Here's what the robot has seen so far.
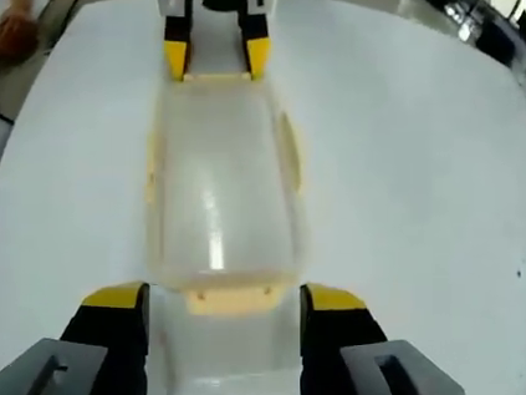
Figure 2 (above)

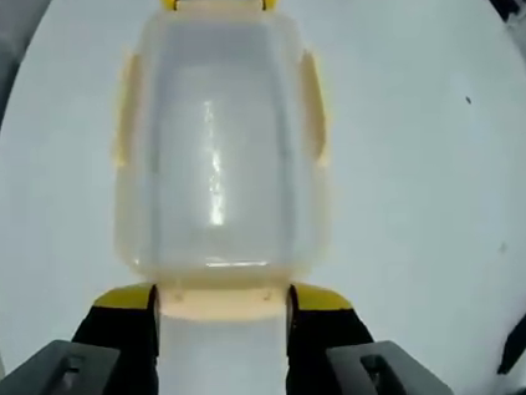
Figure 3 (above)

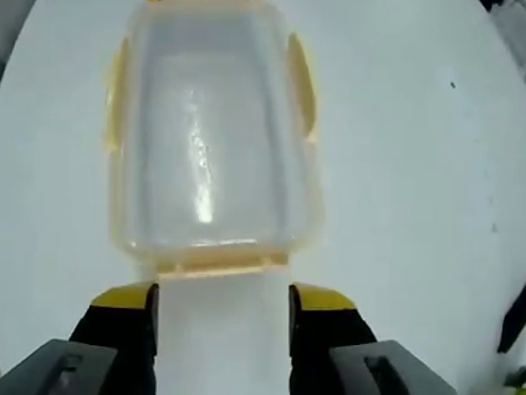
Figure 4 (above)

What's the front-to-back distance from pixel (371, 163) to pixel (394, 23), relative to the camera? About 5.6 cm
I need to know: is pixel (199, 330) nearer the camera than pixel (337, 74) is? Yes
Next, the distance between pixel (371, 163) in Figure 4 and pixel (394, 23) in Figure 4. About 23.5 cm
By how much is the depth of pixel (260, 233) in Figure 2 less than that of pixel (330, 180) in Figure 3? 3.3 cm
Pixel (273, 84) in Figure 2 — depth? About 24.1 cm
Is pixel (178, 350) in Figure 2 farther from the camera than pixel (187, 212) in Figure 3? No
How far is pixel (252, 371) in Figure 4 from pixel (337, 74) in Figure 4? About 27.8 cm
